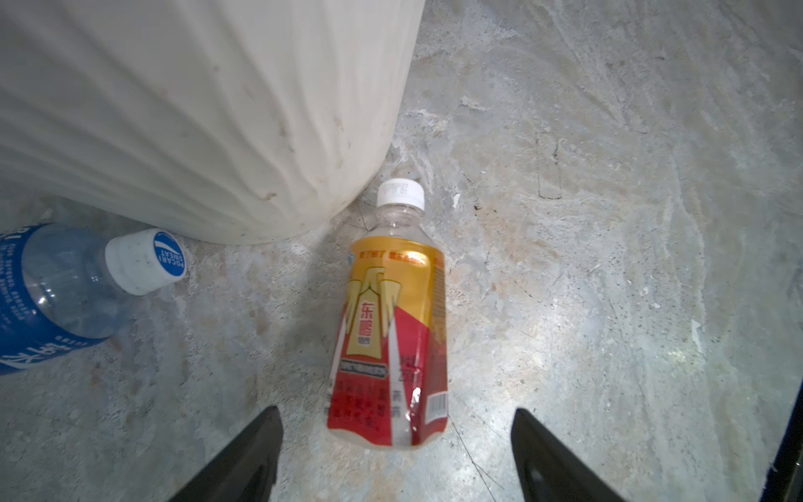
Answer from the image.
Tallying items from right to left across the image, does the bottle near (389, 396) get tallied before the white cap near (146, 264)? yes
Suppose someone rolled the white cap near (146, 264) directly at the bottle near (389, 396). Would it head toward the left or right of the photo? right
